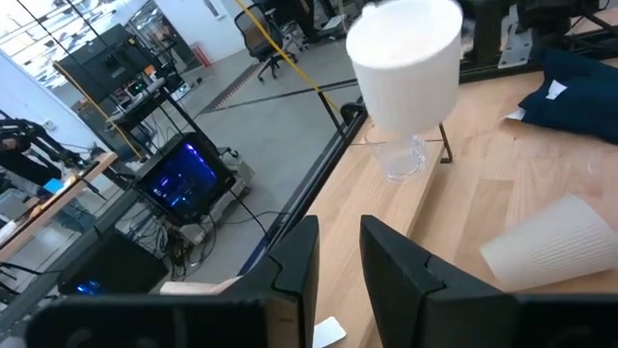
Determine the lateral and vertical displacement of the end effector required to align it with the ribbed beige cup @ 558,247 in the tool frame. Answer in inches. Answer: To line the gripper up with the ribbed beige cup @ 558,247 in its own frame, it should move 9.1in to the right and 4.5in down.
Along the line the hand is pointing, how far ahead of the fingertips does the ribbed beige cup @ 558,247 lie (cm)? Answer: Around 16.6cm forward.
